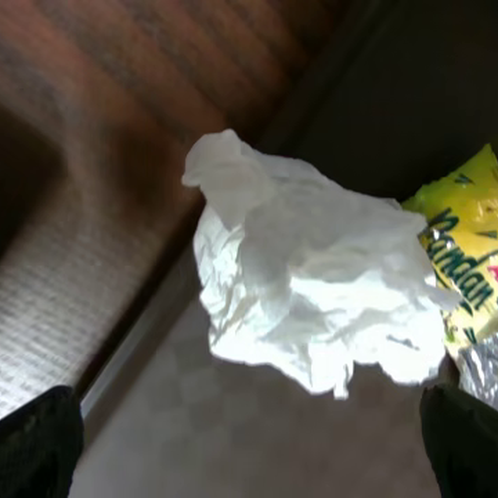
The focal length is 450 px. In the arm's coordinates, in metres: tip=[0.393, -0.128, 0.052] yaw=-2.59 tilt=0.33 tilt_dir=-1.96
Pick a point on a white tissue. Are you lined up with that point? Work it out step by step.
White tissue: at (332, 256)
Where the gripper would land: (212, 338)
Gap right in the image ≈ 0.030 m
Gap up in the image ≈ 0.026 m
Image right, in the arm's axes = (cos(yaw), sin(yaw)) = (cos(-2.59), sin(-2.59)) = (-0.852, -0.524)
Image up, in the arm's axes = (-sin(yaw), cos(yaw)) = (0.524, -0.852)
Move = gap right · image right + gap up · image up = 0.030 · (-0.852, -0.524) + 0.026 · (0.524, -0.852) = (-0.012, -0.038) m
New position = tip + move = (0.393, -0.128) + (-0.012, -0.038) = (0.381, -0.166) m
Distance to move = √((-0.012)² + (-0.038)²) = 0.040 m
Lined up (within 0.02 m)? 0.040 ≥ 0.02, so no
